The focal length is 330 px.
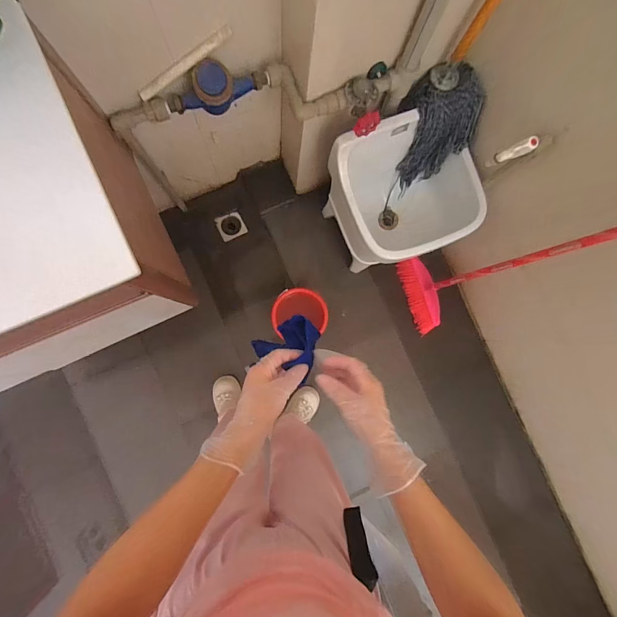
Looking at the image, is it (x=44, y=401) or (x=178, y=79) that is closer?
(x=178, y=79)

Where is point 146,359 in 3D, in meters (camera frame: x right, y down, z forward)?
(-0.628, 0.198, 1.262)

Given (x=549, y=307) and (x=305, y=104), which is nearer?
(x=305, y=104)

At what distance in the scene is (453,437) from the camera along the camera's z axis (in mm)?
2188

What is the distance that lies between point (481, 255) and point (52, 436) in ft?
5.60

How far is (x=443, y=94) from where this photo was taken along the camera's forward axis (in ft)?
2.76

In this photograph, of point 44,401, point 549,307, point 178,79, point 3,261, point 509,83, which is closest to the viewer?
point 3,261

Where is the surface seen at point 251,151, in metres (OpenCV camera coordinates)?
(-0.203, -0.548, 1.177)

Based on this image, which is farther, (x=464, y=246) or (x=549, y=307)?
(x=464, y=246)

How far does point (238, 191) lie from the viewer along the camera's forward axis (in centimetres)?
128.8

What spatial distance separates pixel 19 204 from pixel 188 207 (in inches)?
31.55

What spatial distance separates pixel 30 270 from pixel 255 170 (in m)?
0.91

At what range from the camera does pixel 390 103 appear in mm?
874

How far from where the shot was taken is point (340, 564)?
1.412 ft

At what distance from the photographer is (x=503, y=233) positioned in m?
1.04

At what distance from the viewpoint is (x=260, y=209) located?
1.31 metres

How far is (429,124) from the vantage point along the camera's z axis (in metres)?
0.88

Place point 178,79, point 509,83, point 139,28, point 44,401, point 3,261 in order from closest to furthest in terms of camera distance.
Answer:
point 3,261 < point 139,28 < point 178,79 < point 509,83 < point 44,401

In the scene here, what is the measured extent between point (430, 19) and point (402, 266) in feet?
2.56

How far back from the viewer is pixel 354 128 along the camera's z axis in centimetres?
81.2

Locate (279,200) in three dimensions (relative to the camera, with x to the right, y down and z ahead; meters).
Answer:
(-0.116, -0.420, 1.306)

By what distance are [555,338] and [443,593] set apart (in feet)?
3.17

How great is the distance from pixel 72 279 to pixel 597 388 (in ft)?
4.48
